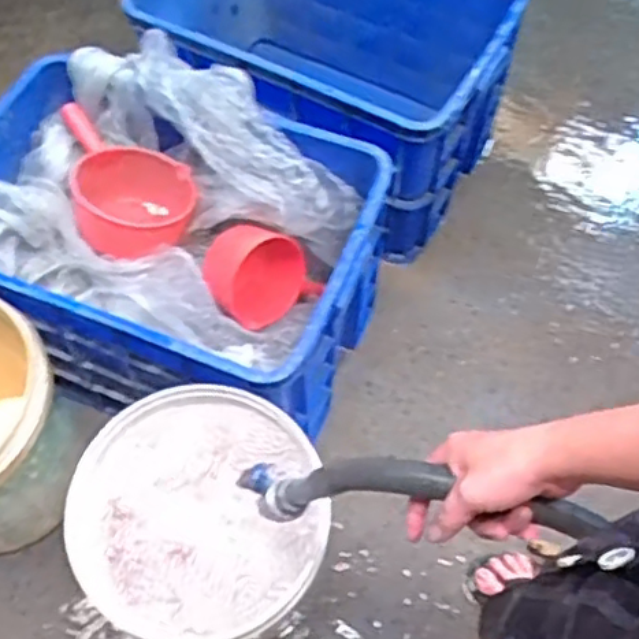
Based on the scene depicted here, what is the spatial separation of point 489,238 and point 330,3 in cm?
59.8

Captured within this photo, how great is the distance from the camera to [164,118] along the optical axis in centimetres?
122.8

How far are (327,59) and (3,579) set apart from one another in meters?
1.23

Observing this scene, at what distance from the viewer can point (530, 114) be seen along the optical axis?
1.88 m

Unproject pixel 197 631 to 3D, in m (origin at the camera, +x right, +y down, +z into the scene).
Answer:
(-0.141, 0.361, 0.928)

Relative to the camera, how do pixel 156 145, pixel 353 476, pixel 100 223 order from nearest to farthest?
1. pixel 353 476
2. pixel 100 223
3. pixel 156 145

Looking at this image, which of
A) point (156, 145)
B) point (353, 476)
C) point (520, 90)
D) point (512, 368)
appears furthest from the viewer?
point (520, 90)

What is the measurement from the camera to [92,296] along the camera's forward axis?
3.977 feet

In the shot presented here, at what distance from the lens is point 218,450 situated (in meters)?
1.02

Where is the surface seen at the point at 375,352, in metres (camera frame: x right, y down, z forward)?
(0.102, 0.059, 1.434)

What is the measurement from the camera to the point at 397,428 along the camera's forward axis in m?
1.38

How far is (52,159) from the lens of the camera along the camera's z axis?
125.1 cm

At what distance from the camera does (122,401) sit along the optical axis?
4.272 feet

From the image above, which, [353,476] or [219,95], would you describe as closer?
[353,476]

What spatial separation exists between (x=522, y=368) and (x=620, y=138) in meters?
0.66

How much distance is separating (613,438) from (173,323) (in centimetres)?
76.9

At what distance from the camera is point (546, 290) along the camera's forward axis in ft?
4.91

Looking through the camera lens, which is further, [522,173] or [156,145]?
[522,173]

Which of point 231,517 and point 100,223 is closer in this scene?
point 231,517

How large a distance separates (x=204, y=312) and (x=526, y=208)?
742 millimetres

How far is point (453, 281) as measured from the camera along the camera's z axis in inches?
58.64

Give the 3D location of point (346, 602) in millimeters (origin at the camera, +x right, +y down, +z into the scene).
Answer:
(42, 436, 1237)

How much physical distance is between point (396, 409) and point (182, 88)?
651 millimetres
